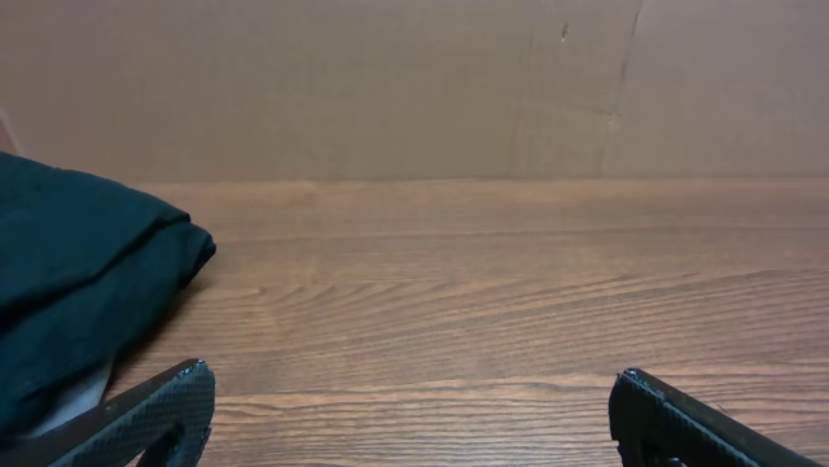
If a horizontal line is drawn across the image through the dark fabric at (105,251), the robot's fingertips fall below it.
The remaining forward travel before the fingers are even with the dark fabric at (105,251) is 0.185 m.
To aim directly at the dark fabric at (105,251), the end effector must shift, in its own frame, down.
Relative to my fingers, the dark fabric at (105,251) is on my left.
